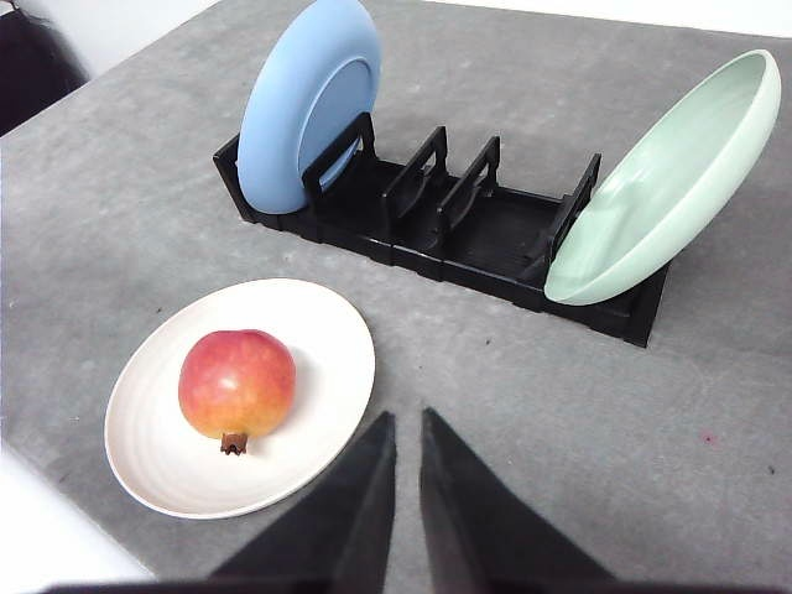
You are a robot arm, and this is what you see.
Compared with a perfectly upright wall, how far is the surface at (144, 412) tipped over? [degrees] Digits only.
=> 60
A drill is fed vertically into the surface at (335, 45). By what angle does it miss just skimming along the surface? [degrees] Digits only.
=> 3
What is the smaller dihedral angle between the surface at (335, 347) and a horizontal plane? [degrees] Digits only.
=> 25
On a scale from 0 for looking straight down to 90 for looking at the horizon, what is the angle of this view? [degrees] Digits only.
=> 42
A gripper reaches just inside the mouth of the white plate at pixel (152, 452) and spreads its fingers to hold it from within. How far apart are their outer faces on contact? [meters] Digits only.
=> 0.191
